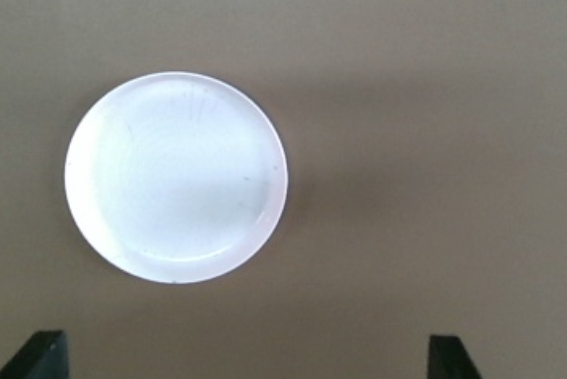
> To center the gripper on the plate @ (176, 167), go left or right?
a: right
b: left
b
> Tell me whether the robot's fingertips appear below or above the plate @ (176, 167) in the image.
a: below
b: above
a
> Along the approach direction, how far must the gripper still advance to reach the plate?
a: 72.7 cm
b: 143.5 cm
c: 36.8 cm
c
